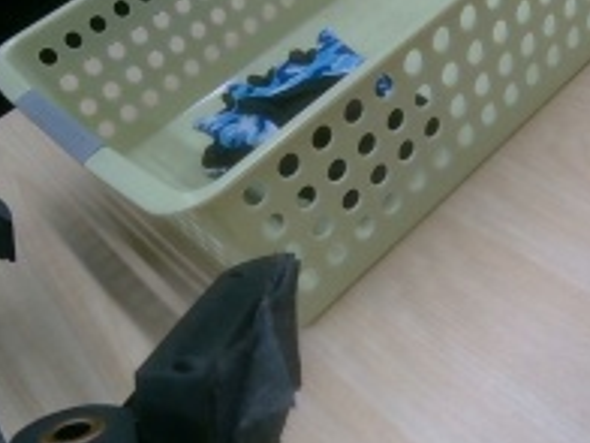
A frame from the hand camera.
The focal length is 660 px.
How far away does the basket located at [453, 85] sit from the point where this was shot? approx. 24.9cm
When you look at this picture and think about how far things are from the camera, which would you say is nearer, the point at [248, 188] or the point at [179, 1]? the point at [248, 188]
How far from the camera would you say the point at [407, 155] is? approx. 25.5cm
please estimate depth for the point at [194, 37] approx. 39.9cm
distance from the basket located at [453, 85] to the point at [179, 1]? approx. 19.9cm
Estimate how far the point at [314, 209] lies from the point at [97, 420] in the physical scene. approx. 16.8cm
Report the depth value at the point at [314, 209]. approx. 23.6cm
